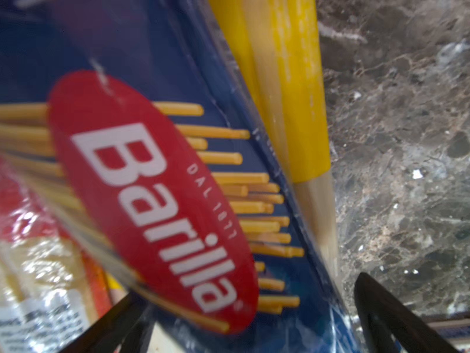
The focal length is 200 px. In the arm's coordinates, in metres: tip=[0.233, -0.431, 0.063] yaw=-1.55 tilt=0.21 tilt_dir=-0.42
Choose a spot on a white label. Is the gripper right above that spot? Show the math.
White label: at (39, 325)
Spot straight below the gripper: (256, 283)
Gap right in the image ≈ -0.104 m
Gap up in the image ≈ -0.018 m
Image right, in the arm's axes = (cos(yaw), sin(yaw)) = (cos(-1.55), sin(-1.55)) = (0.021, -1.000)
Image up, in the arm's axes = (-sin(yaw), cos(yaw)) = (1.000, 0.021)
Move = gap right * image right + gap up * image up = -0.104 * (0.021, -1.000) + (-0.018) * (1.000, 0.021) = (-0.020, 0.104) m
New position = tip + move = (0.233, -0.431) + (-0.020, 0.104) = (0.213, -0.327) m
Length of the move = sqrt((-0.020)^2 + 0.104^2) = 0.106 m
Lined up (within 0.02 m)? 0.106 >= 0.02, so no
